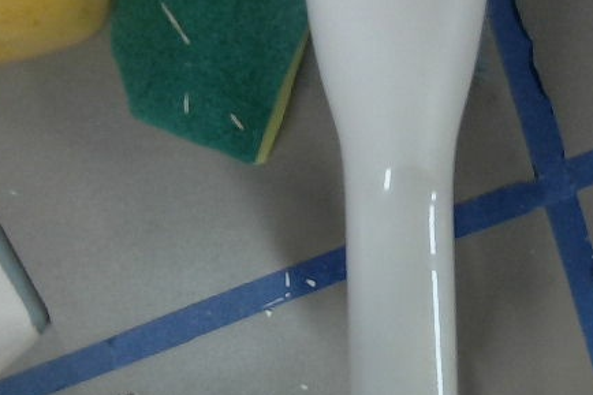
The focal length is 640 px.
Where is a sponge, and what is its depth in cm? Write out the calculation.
Pixel: (209, 26)
Endpoints: (112, 47), (304, 47)
Span in the image = 304 - 112 = 192 px
Physical span ~ 5.1 cm
Depth = focal length * physical span / span in the image = 640 * 5.1 / 192 = 17.0 cm
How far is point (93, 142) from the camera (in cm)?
17.6
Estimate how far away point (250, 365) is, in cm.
19.5
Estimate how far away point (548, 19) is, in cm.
17.3
